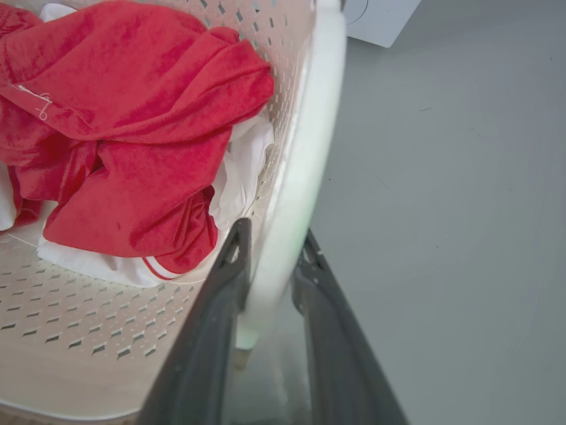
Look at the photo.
Input: What's the distance from my viewpoint to pixel column 119, row 67? Report lengths in millimetres. Just the number.
Output: 187
Input: How much distance separates the camera from pixel column 123, row 114? Report lengths in millimetres. Just the number.
Output: 180
Input: Depth reading at pixel column 38, row 177? Report lengths in millimetres. Just the number.
Output: 193
Input: I'd like to know which is nearer the camera: pixel column 167, row 138 or pixel column 156, row 261.
Output: pixel column 167, row 138
Input: Give me the depth of pixel column 53, row 110. Report lengths in millimetres. Just the number.
Output: 178
